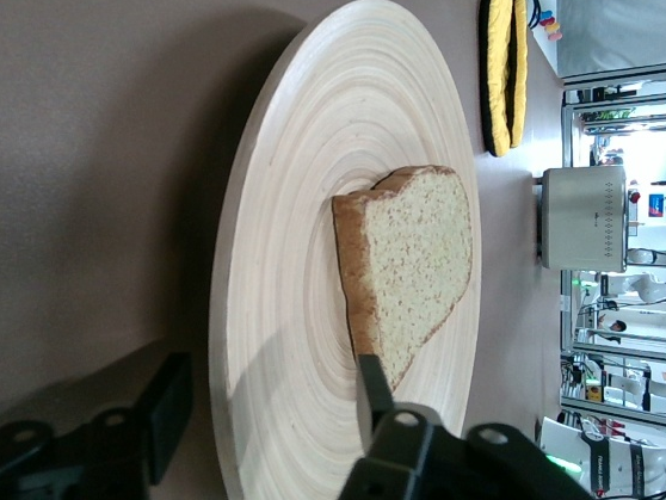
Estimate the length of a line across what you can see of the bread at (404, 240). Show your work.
True size ~ 11.5 cm
Endpoints: (396, 171), (418, 350)
Size in the image = sqrt((418 - 396)**2 + (350 - 171)**2) = 180 px
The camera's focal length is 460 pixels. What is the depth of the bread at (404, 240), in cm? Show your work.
Distance = focal length * true size / size in the image = 460 * 11.5 / 180 = 29.4 cm
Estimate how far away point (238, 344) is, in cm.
15.2
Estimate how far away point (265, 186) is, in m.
0.17
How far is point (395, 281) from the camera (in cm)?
27.2
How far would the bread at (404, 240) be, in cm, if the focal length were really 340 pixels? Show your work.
Distance = focal length * true size / size in the image = 340 * 11.5 / 180 = 21.7 cm
